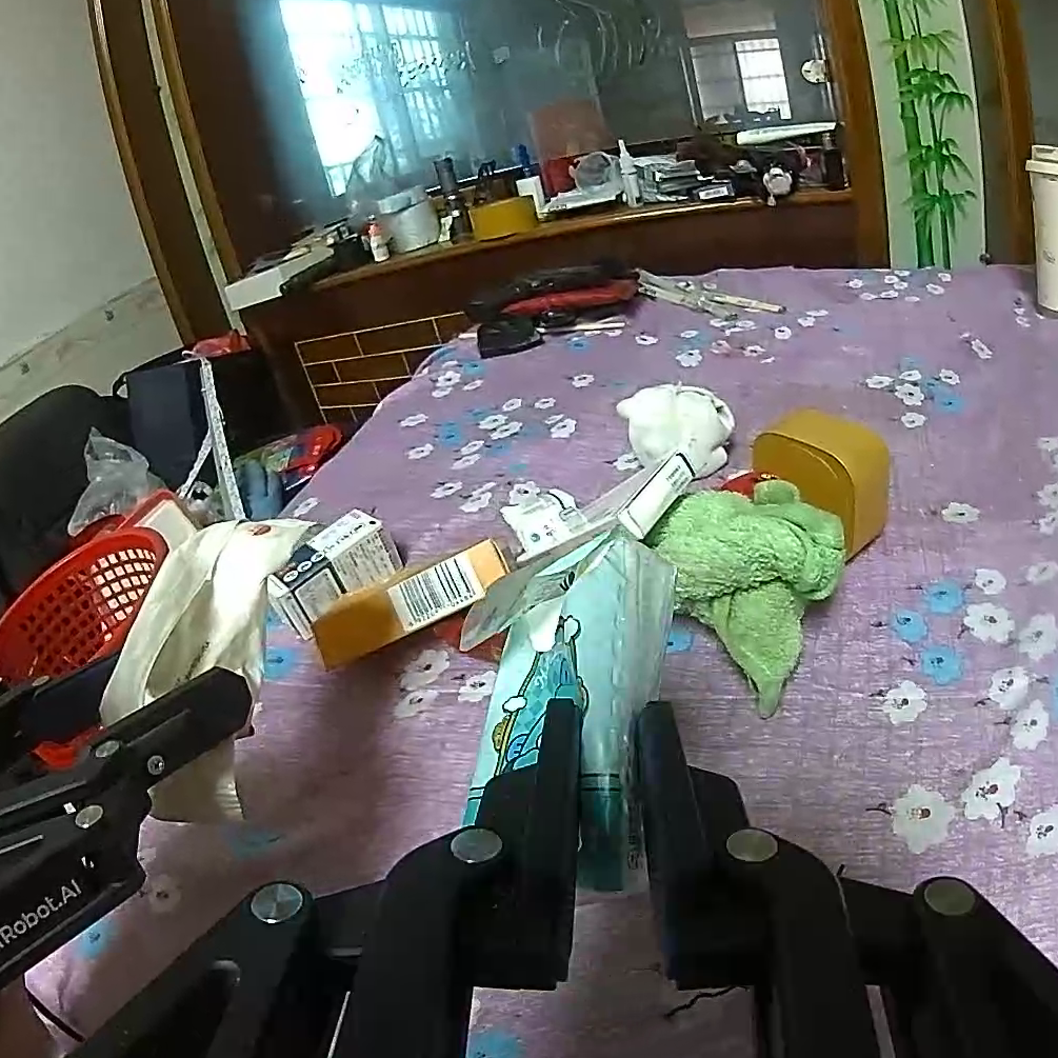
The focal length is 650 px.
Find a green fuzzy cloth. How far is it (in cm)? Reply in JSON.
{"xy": [759, 558], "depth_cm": 23.9}
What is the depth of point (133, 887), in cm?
9.3
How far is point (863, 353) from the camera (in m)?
0.51
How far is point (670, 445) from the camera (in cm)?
38.4
